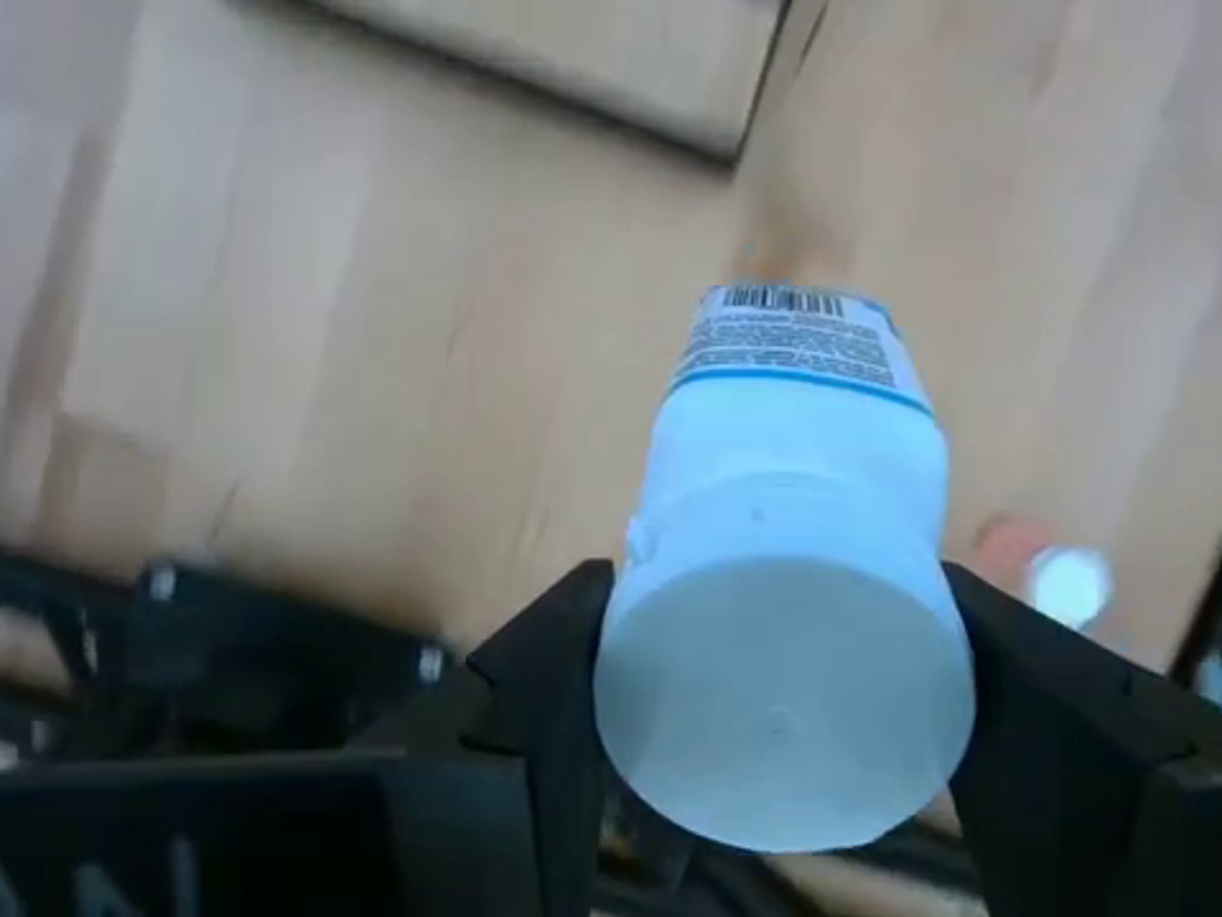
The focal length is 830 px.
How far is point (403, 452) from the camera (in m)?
0.332
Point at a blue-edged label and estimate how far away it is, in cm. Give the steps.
Pixel: (810, 334)
Edge pixels: (693, 333), (908, 354)
Size in pixels = √((908 − 693)² + (354 − 333)²) = 216 px
Physical size ≈ 3.3 cm
Depth = focal length × physical size / size in pixels = 830 × 3.3 / 216 = 12.7 cm
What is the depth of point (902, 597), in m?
0.077
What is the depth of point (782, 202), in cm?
32.0
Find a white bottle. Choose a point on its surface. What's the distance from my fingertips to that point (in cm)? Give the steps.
Where the fingertips would meet: at (773, 610), depth ≈ 11.0 cm
White bottle: at (782, 671), depth ≈ 8.0 cm
Forward = object depth − fingertip depth = 8.0 − 11.0 = -3.0 cm
Right of the fingertips ≈ -0.2 cm
Down from the fingertips ≈ 0.1 cm
Distance = √(forward² + right² + down²) = √((-3.0)² + (-0.2)² + 0.1²) = 3.0 cm
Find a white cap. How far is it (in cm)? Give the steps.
Pixel: (1073, 576)
Edge pixels: (1027, 583), (1111, 591)
Size in pixels = √((1111 − 1027)² + (591 − 583)²) = 84 px
Physical size ≈ 2.9 cm
Depth = focal length × physical size / size in pixels = 830 × 2.9 / 84 = 28.7 cm
